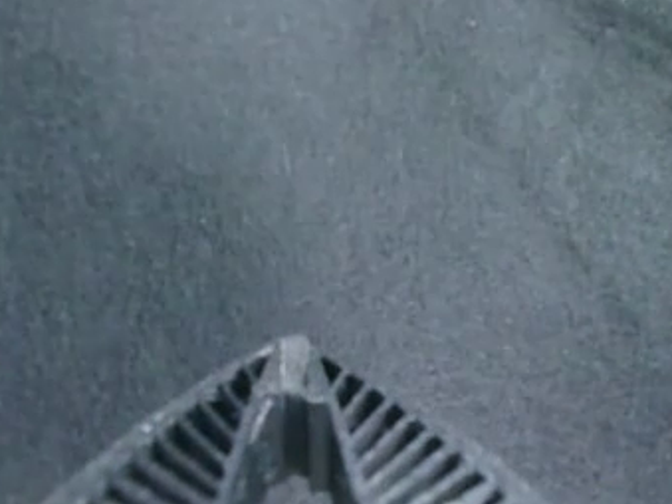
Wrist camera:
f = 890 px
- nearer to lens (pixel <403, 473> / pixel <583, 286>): pixel <403, 473>
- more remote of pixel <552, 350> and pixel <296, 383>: pixel <552, 350>
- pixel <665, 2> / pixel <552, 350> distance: 8.9 centimeters
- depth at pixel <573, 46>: 20.4 centimeters
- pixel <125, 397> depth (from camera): 17.4 centimeters
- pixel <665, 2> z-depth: 20.8 centimeters
